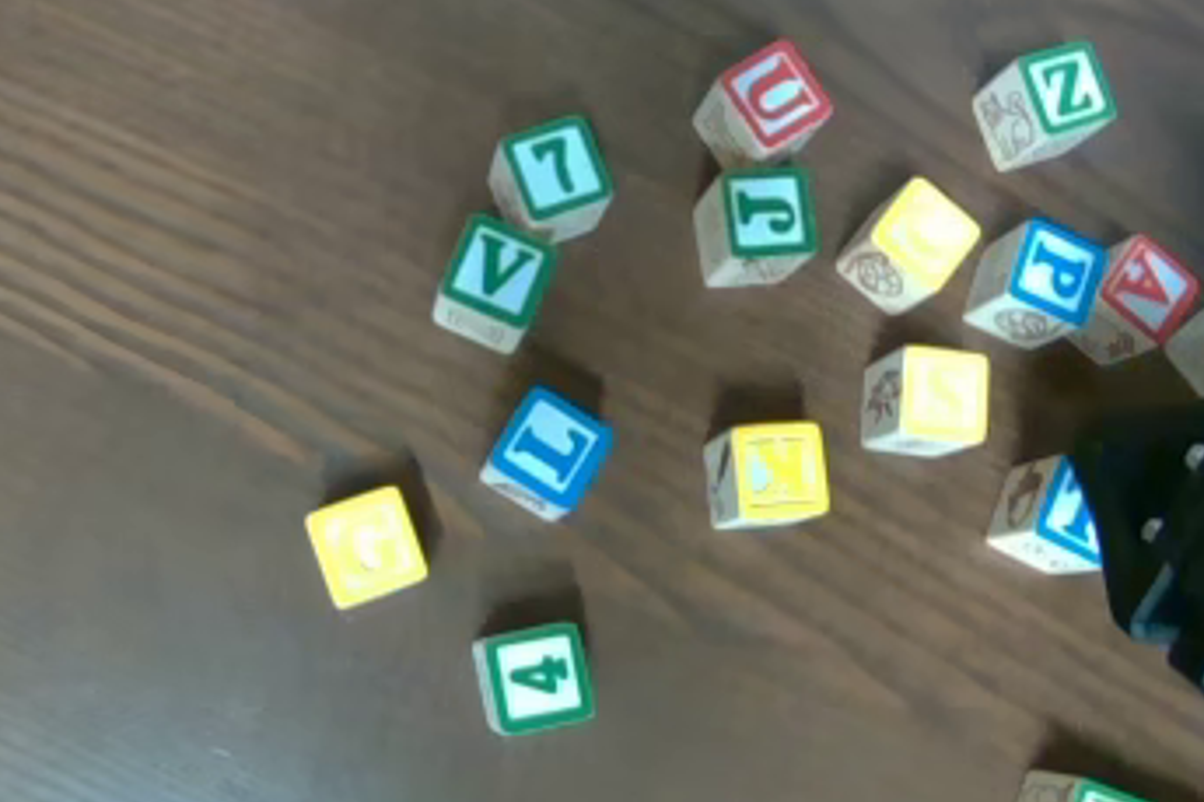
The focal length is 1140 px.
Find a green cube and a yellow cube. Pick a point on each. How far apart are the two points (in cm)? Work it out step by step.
Green cube: at (537, 691), depth ≈ 35.1 cm
Yellow cube: at (358, 530), depth ≈ 34.8 cm
Offset in the image plane ≈ 7.4 cm
Depth offset = 35.1 − 34.8 = 0.3 cm
Straight-line distance = √(offset in the image plane² + depth offset²) = √(7.4² + 0.3²) = 7.4 cm
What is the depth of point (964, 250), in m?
0.381
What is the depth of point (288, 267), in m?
0.383
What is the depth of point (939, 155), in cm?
41.7
